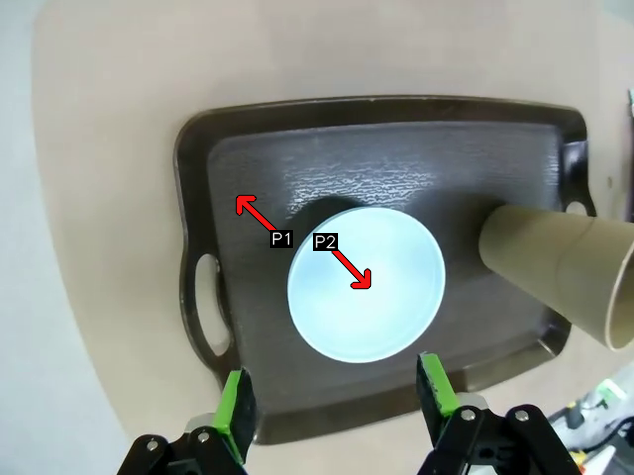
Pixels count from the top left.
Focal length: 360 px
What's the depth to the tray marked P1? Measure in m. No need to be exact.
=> about 0.26 m
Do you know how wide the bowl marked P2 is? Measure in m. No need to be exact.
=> about 0.12 m
